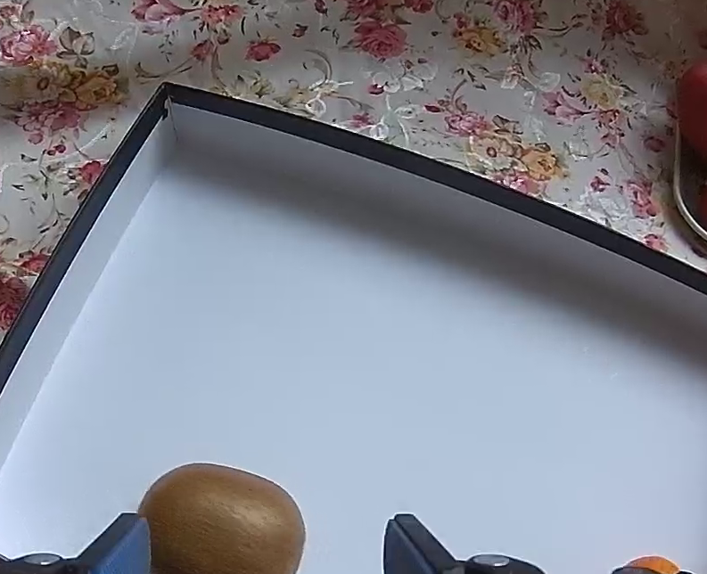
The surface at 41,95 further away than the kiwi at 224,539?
yes
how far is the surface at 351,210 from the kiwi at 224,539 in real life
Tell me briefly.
The real-world distance between the kiwi at 224,539 and the surface at 351,210 is approximately 16.1 centimetres.
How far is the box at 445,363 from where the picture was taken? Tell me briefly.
Along the camera's viewing axis, the box at 445,363 is 27.2 centimetres out.
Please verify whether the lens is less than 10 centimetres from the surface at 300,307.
no
